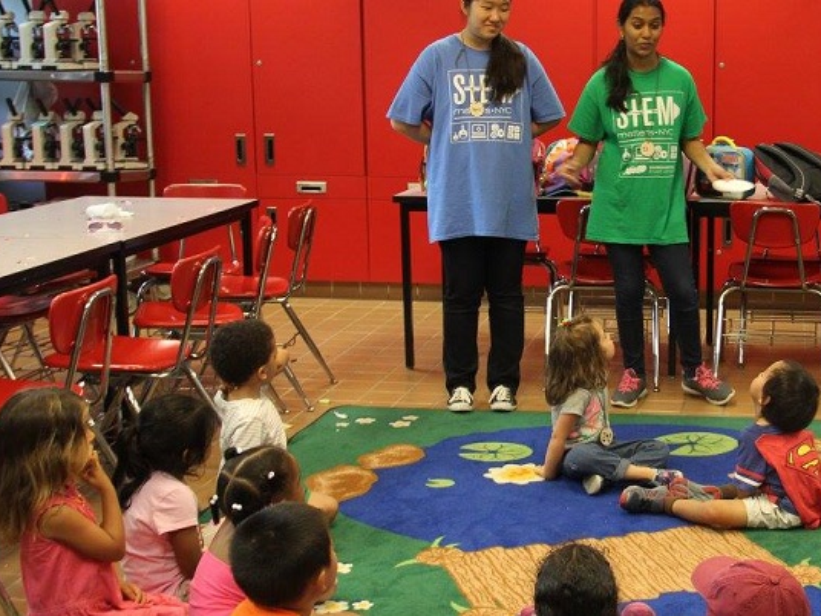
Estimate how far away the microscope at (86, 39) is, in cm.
809.4
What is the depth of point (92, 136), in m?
8.102
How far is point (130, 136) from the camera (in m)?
8.180
